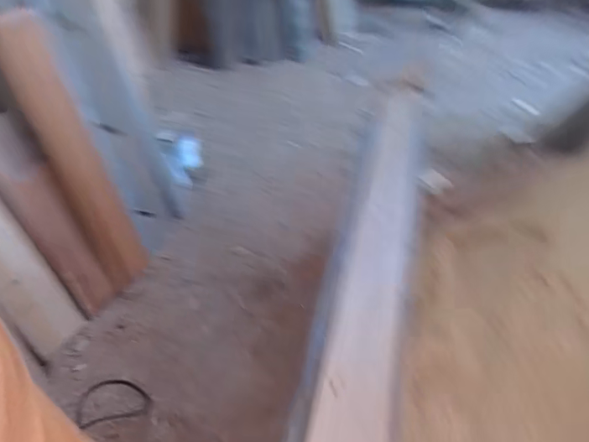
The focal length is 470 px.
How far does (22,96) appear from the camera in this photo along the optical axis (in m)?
1.32

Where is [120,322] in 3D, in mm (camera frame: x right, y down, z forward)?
(-630, 368, 1654)

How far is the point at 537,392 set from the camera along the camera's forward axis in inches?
37.10

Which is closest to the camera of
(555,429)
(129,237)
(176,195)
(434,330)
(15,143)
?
(555,429)

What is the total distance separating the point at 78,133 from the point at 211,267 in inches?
28.62

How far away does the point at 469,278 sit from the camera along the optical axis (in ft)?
4.52

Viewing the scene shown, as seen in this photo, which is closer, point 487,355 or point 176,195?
point 487,355

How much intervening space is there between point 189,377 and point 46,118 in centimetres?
93.7

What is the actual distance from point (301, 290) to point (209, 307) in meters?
0.36

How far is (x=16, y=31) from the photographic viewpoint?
122.3 centimetres

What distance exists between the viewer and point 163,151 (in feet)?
7.19

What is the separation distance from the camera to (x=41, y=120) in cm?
137.2

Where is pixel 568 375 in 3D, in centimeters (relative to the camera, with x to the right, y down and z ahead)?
(51.6, 29.3, 93.4)

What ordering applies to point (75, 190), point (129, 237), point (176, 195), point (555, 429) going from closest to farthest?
point (555, 429)
point (75, 190)
point (129, 237)
point (176, 195)

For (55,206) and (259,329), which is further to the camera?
(259,329)

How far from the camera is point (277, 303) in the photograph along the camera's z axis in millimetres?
1760

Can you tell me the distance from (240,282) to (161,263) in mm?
325

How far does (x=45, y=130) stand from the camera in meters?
1.38

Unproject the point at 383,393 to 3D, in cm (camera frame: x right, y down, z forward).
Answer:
(12.7, 25.0, 68.9)

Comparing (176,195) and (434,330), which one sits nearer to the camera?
(434,330)

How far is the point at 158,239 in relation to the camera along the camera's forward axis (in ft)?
6.12

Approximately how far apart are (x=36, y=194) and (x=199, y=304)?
2.281 feet

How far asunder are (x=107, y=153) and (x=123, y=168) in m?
0.09
